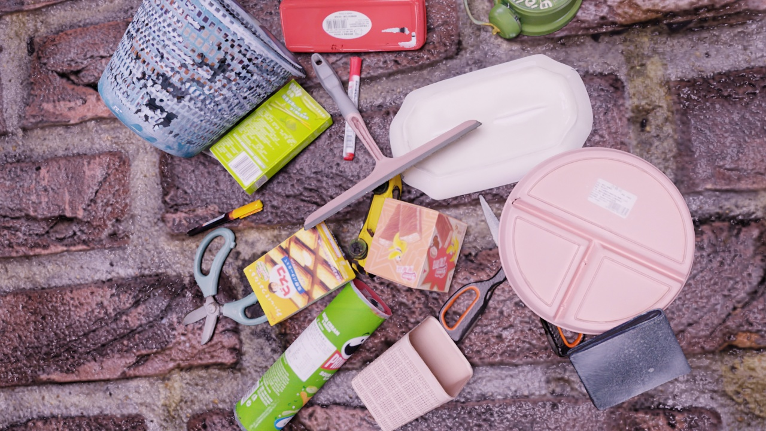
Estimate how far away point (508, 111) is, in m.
0.70
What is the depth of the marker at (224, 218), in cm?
79.5
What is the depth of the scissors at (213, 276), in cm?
78.7
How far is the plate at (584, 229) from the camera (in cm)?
66.1
